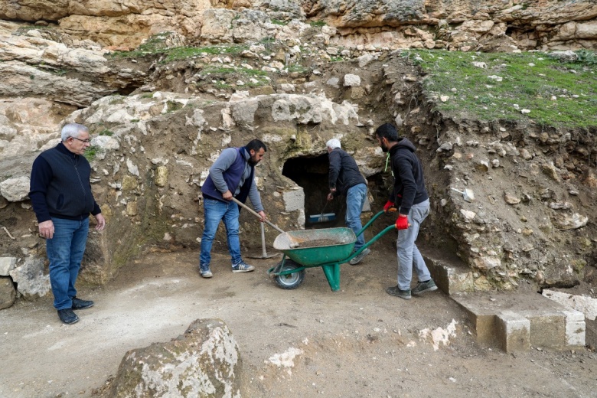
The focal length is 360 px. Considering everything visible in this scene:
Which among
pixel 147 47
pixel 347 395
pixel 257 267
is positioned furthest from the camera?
pixel 147 47

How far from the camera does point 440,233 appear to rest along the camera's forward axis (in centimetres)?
439

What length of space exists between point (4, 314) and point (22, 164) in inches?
68.0

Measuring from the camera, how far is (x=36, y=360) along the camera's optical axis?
258cm

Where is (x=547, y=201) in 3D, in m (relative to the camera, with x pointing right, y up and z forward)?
(3.04, -0.03, 4.44)

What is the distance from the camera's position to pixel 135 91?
705cm

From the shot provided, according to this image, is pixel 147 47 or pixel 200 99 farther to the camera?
pixel 147 47

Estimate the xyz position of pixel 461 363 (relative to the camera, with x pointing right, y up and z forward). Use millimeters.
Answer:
(1415, -1428, 3145)

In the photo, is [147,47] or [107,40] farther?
[107,40]

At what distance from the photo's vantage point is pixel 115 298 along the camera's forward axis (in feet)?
12.3

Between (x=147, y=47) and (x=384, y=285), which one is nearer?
(x=384, y=285)

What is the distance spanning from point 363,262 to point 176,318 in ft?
8.20

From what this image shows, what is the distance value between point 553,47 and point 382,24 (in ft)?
15.6

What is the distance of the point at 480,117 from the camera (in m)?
4.82

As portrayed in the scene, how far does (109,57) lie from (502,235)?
7786mm

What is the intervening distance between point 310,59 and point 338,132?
2816 millimetres

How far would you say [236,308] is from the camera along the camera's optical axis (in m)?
3.41

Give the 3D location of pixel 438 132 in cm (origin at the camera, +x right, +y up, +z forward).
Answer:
(190, 89, 491)

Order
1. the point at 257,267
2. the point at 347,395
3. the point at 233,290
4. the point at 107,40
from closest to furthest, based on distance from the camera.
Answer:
the point at 347,395 < the point at 233,290 < the point at 257,267 < the point at 107,40

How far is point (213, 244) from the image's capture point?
17.0 feet

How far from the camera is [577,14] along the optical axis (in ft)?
31.8

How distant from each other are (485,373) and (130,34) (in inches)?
455

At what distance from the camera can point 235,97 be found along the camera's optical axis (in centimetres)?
610
